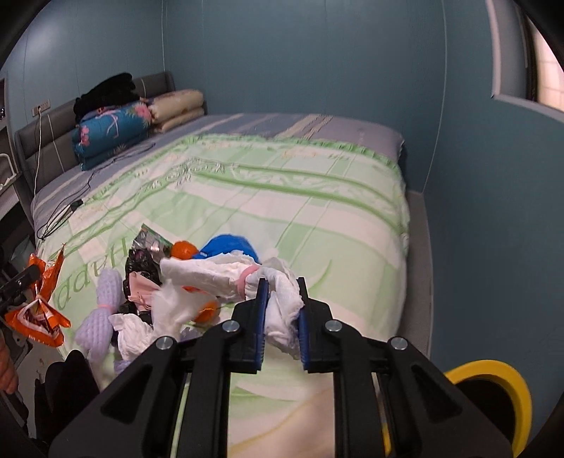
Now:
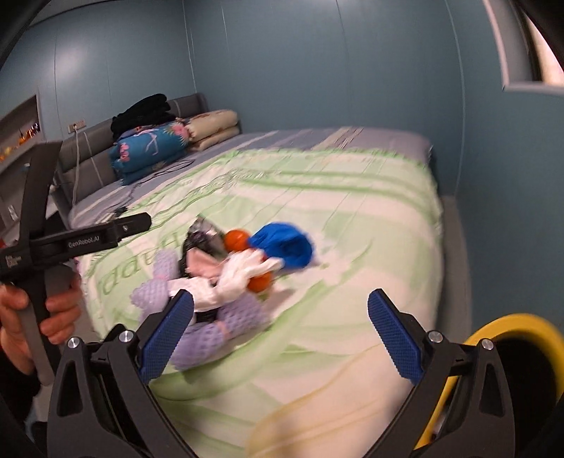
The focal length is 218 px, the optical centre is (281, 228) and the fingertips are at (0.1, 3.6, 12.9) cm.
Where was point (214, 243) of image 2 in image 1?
[157, 262]
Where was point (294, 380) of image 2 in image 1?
[242, 422]
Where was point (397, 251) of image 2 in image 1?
[358, 279]
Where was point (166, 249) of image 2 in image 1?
[110, 267]
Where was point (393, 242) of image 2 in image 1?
[355, 267]
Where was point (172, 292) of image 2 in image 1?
[114, 329]
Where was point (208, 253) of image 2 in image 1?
[152, 274]
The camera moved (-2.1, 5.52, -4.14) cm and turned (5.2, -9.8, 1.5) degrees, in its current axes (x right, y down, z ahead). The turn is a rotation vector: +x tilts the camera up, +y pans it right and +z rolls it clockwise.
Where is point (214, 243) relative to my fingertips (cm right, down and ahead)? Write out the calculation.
Same point in image 1: (157, 262)
Lens distortion: too large to triangulate
Depth ≈ 35.4 cm
Right of the camera ≈ -11.5 cm
Down from the camera ≈ 2.6 cm
Offset = (right, down, depth) - fingertips = (-11.5, 2.6, 35.4) - (0.1, 3.6, 12.9) = (-11.6, -1.0, 22.5) cm
If I closed now, would that point be between the fingertips? no
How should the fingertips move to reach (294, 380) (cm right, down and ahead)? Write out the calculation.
Same point in image 1: (242, 422)
Lens distortion: too large to triangulate
Depth ≈ 17.2 cm
Right of the camera ≈ 1.2 cm
Down from the camera ≈ 14.6 cm
Offset = (right, down, depth) - fingertips = (1.2, 14.6, 17.2) - (0.1, 3.6, 12.9) = (1.1, 11.0, 4.3) cm
If I closed now, would that point be between the fingertips? no
